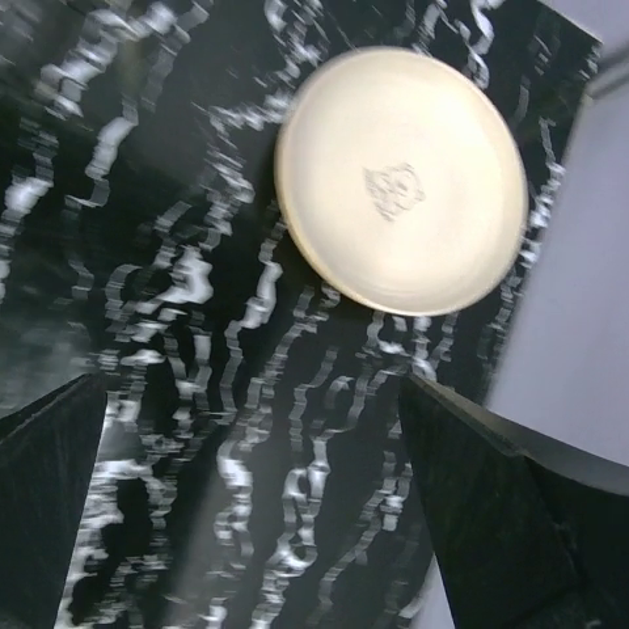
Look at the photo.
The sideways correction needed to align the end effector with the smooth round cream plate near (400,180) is 0.113 m right.
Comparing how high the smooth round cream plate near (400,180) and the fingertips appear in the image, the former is higher.
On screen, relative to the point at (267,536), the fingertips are higher.
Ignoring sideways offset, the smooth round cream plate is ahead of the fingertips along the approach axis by 0.255 m.
